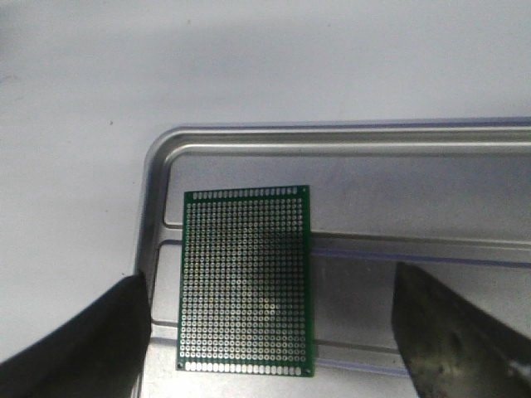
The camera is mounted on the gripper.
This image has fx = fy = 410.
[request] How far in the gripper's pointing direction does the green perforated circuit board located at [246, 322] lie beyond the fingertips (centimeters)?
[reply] Around 4.9 cm.
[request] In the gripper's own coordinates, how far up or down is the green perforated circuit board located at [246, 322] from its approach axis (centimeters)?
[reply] Down: 4.6 cm.
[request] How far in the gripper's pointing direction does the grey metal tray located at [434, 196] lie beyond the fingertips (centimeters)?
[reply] Around 6.5 cm.
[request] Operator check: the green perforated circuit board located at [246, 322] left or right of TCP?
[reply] Left.
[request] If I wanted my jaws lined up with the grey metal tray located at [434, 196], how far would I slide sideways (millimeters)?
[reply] Right: 69 mm.
